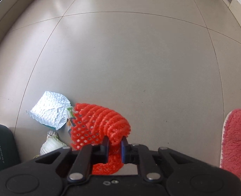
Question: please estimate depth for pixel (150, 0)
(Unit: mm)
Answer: 409

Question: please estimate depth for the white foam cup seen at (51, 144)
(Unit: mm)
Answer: 248

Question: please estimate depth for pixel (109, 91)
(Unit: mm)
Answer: 296

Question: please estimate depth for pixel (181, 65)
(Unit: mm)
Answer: 300

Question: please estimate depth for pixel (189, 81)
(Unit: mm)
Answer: 284

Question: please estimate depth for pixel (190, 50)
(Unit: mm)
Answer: 314

